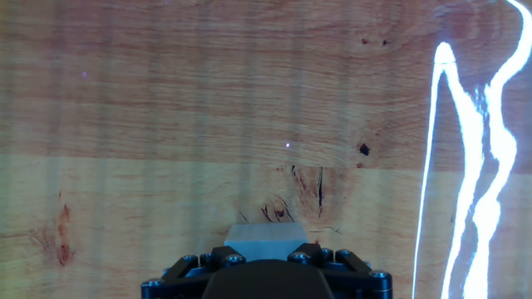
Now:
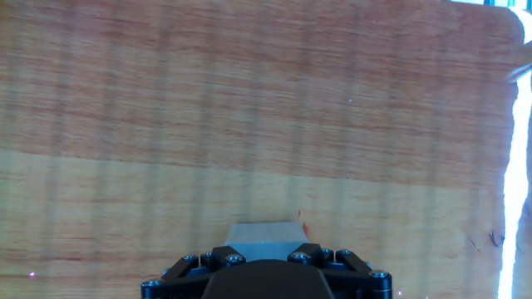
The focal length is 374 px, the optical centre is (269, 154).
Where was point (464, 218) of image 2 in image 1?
[234, 194]
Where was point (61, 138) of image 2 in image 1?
out of view
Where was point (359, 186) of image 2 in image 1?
[122, 165]
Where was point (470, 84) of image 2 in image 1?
[236, 54]
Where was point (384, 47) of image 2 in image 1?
[141, 19]
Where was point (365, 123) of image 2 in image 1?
[125, 99]
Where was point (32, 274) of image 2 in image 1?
out of view
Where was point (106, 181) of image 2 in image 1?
out of view
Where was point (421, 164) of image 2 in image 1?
[186, 139]
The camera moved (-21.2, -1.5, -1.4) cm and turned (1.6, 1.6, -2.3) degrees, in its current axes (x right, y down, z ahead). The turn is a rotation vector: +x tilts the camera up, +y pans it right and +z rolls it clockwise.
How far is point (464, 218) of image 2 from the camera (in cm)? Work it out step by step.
Match in image 1: (234, 194)
Lens distortion: small
With the camera's turn undone = (234, 194) rotated by (-1.6, -1.6, 2.3) degrees = (222, 203)
Shift in x = 222 - 464 = -242 px
Pixels from centre = 222 - 269 = -47 px
Depth = (focal length * move right - pixels from centre * move ahead) / shift = (374 * (-21.2) - (-47) * (-1.4)) / (-242) = (-7928.8 - 65.8) / (-242) = -7994.6 / (-242) = 33.0 cm
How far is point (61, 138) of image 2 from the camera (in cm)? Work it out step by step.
Match in image 1: out of view, so can't triangulate
Depth ~ 31.5 cm
